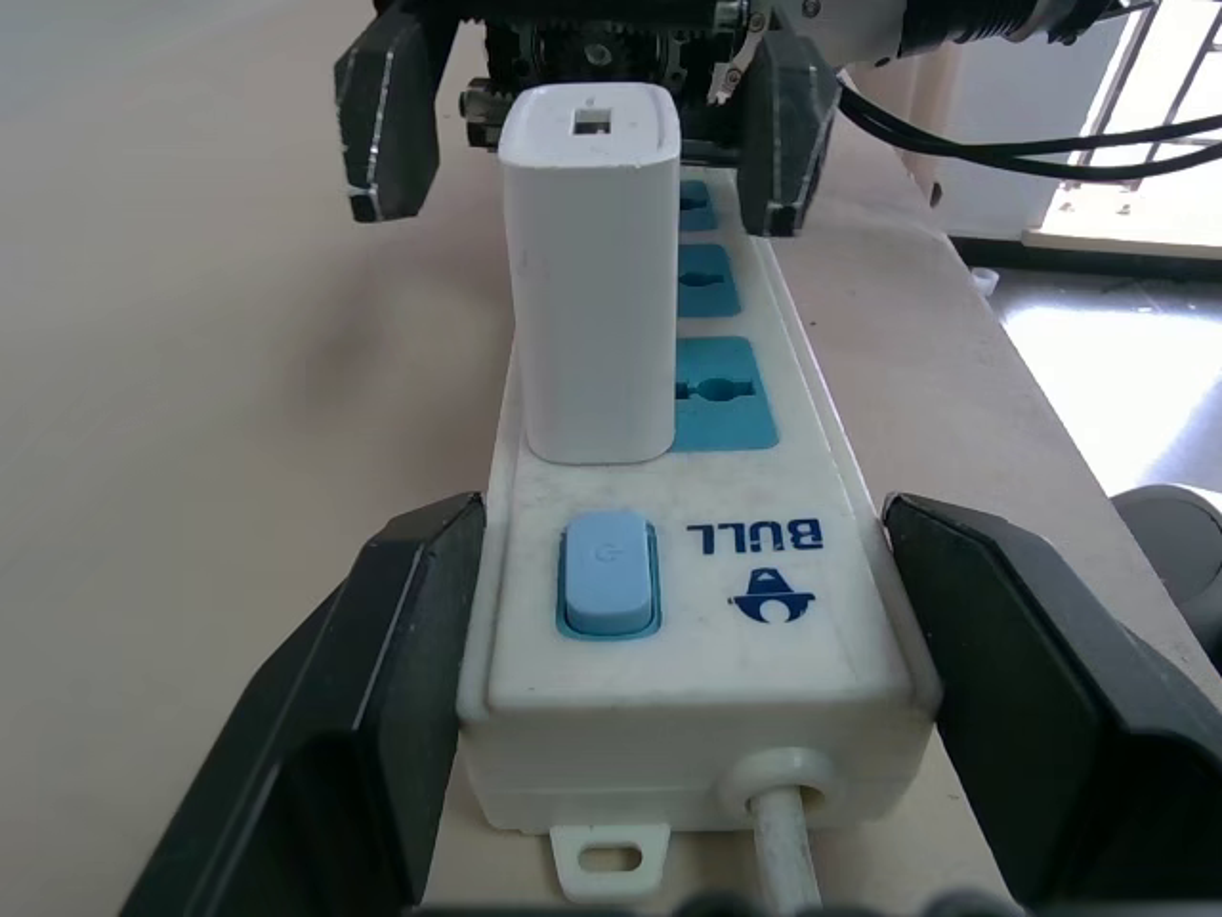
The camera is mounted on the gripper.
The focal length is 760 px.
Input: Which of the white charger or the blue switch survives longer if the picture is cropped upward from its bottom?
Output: the white charger
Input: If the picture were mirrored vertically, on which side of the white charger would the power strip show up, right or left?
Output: right
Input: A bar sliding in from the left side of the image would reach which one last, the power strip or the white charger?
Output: the power strip
